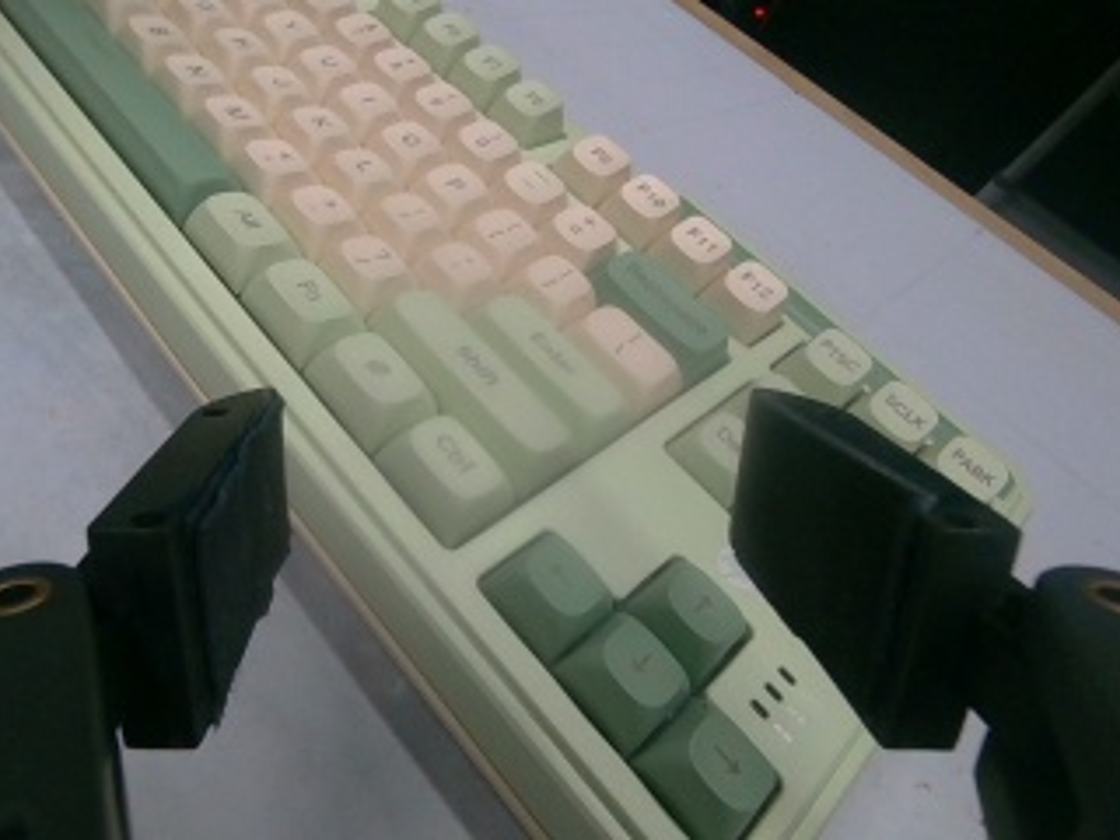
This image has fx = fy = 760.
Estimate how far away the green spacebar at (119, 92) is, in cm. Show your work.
Actual span: about 1.7 cm
Opposite edges: (89, 118), (143, 74)
Apparent span = sqrt((143 - 89)^2 + (118 - 74)^2) = 70 px
Distance = focal length * actual span / apparent span = 760 * 1.7 / 70 = 18.5 cm
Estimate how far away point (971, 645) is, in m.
0.071
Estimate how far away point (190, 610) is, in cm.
7.0
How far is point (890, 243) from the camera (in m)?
0.330
